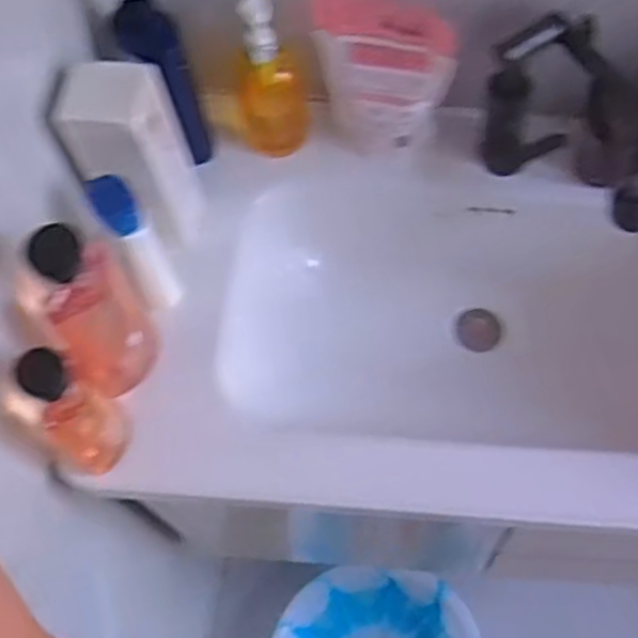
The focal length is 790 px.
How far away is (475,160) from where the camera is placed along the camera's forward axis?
863mm

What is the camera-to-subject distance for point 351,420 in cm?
90.5

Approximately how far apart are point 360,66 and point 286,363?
1.040 feet

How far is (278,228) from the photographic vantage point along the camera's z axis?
2.909 ft

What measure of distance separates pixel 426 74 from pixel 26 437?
0.500 meters

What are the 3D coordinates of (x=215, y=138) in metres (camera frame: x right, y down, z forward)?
(-0.110, -0.199, 0.899)

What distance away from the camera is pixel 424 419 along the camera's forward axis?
900 mm

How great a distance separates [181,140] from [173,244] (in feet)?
0.331

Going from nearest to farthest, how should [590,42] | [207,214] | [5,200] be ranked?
[5,200] < [590,42] < [207,214]

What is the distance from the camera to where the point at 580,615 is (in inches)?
53.89

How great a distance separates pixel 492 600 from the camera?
1.323 meters

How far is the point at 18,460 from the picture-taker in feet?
2.336

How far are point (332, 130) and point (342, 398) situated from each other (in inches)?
11.90

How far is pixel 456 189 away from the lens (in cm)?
88.8

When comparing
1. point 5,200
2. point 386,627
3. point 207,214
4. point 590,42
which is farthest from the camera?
point 386,627

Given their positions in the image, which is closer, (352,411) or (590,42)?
(590,42)

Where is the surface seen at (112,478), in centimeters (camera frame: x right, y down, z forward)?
(-18.1, 14.3, 73.6)

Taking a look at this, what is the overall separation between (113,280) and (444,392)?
408 millimetres

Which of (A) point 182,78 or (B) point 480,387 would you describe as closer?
(A) point 182,78

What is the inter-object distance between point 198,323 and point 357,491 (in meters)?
0.233

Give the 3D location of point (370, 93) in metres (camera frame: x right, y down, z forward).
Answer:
(0.055, -0.229, 0.810)

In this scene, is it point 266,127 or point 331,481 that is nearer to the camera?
point 331,481

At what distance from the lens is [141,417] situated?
76.5 centimetres
